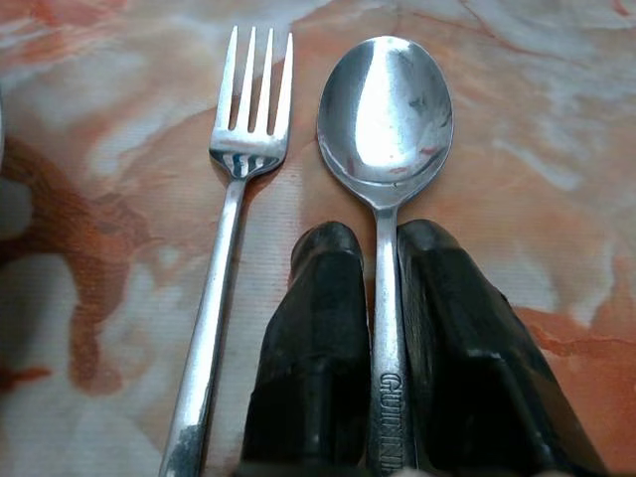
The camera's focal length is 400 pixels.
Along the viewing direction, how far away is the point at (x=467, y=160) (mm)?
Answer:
131 mm
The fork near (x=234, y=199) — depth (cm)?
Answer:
11.0 cm
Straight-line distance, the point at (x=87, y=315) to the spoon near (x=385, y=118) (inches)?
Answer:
3.9 in
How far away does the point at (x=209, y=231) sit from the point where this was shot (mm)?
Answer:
108 mm
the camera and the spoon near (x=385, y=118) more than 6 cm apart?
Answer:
yep
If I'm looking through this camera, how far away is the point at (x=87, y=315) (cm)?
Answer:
9.5 cm
